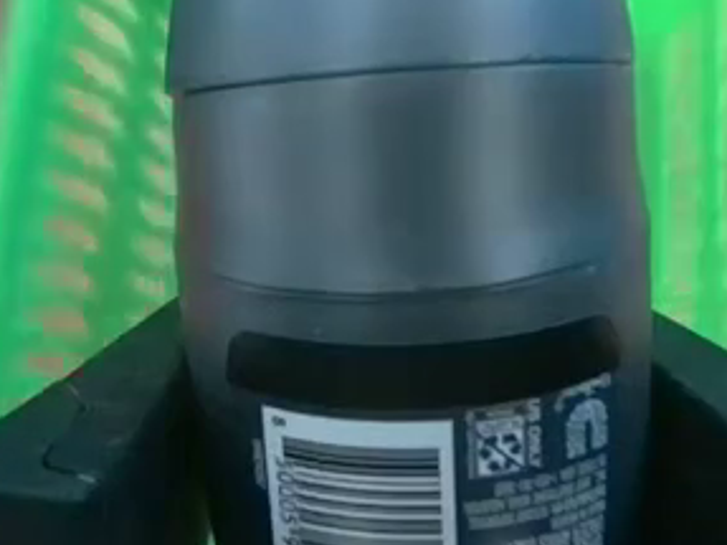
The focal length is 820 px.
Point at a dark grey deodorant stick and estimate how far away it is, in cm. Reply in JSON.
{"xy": [404, 89], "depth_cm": 6.3}
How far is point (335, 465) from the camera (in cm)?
6.5
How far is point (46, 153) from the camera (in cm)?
12.8
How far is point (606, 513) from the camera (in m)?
0.070
